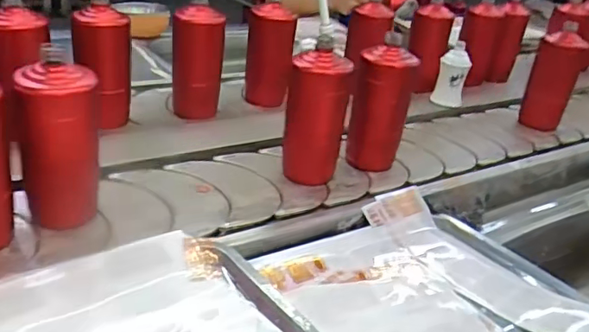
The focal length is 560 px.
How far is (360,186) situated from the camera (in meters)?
0.78

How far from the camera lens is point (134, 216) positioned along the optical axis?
64.9 cm

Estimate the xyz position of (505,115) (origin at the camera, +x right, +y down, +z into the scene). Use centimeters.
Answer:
(41.1, -9.8, 109.9)

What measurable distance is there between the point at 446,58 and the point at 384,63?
1.106ft

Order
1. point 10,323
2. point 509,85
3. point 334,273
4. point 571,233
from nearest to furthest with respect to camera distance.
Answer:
point 10,323
point 334,273
point 571,233
point 509,85

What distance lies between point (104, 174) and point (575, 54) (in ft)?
2.63

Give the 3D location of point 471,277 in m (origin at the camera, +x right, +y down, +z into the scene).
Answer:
(0.199, 0.126, 0.633)

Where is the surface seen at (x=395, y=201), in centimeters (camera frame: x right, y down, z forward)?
(12.9, 4.5, 71.7)

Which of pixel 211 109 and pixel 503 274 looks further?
pixel 211 109

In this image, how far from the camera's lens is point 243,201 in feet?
2.32

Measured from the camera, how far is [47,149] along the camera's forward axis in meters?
0.58

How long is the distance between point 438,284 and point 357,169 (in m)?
0.25

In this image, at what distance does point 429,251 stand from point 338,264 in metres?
0.12

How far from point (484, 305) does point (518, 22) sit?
2.629 ft

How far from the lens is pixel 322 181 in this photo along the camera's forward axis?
757 millimetres

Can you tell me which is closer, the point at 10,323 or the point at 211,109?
the point at 10,323

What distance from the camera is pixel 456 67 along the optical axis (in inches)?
41.01

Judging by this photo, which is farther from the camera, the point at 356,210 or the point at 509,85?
the point at 509,85

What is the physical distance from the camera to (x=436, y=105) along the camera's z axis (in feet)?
3.52

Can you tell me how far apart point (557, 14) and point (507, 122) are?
45.9 cm

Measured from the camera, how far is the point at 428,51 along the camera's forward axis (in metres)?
1.08

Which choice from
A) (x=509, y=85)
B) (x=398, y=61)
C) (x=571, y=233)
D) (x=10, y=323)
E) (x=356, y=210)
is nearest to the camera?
(x=10, y=323)

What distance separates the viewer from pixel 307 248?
0.65m
